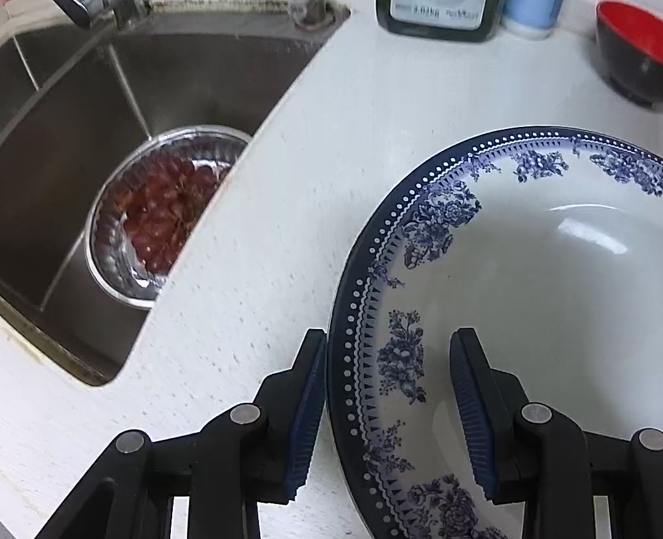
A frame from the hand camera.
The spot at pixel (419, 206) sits 14 centimetres from the camera.
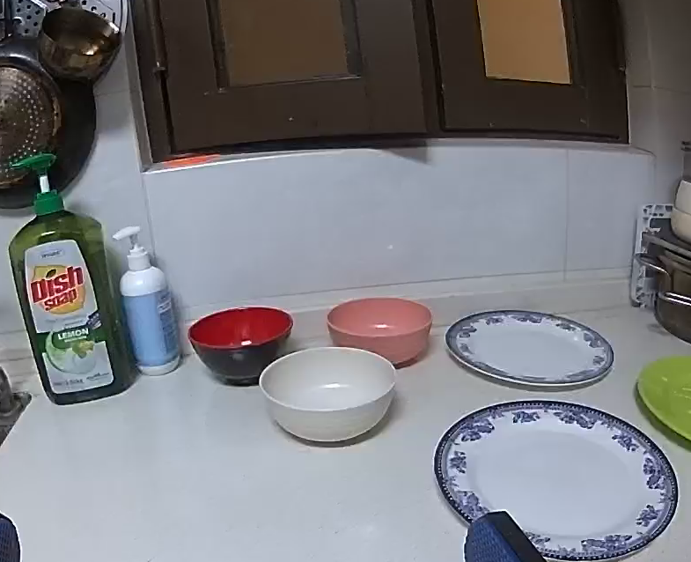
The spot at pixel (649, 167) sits 76 centimetres from the camera.
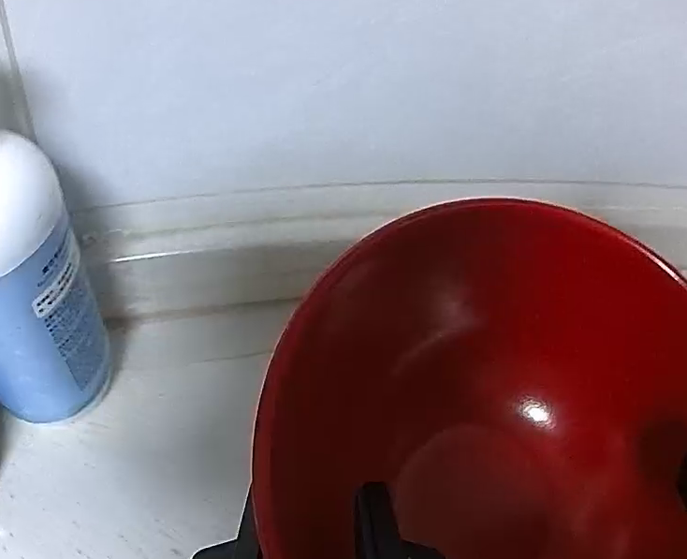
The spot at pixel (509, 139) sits 26 centimetres from the camera.
